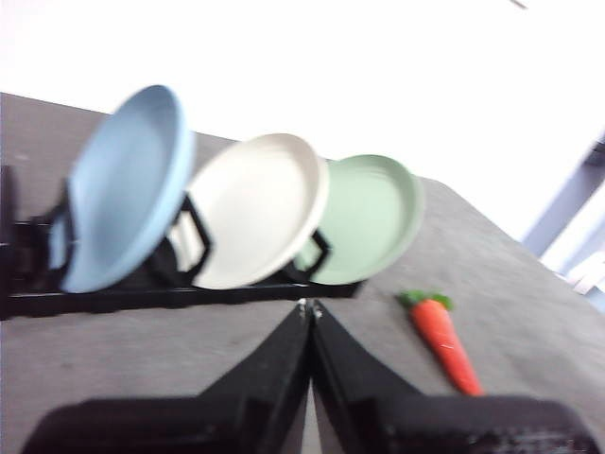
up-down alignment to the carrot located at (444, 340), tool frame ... 0.244 m down
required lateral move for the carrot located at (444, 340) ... right
